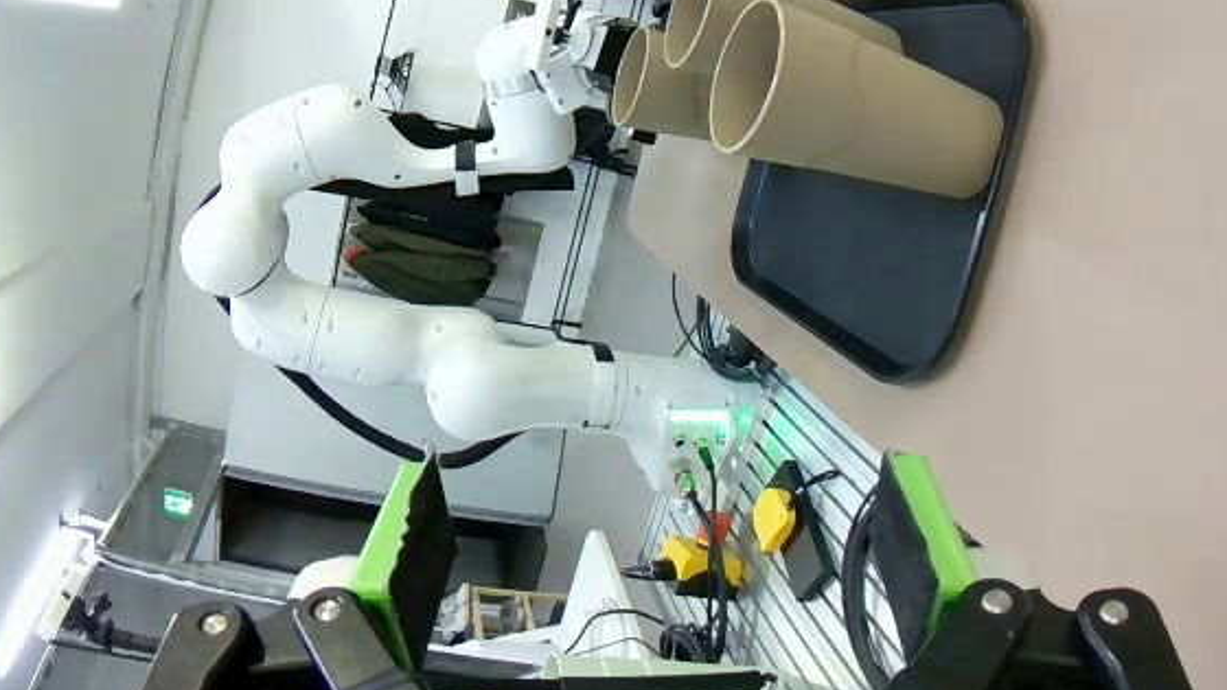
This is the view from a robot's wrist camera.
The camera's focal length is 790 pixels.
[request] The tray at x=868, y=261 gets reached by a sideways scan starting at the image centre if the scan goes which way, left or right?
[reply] right
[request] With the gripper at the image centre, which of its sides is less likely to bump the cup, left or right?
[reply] left
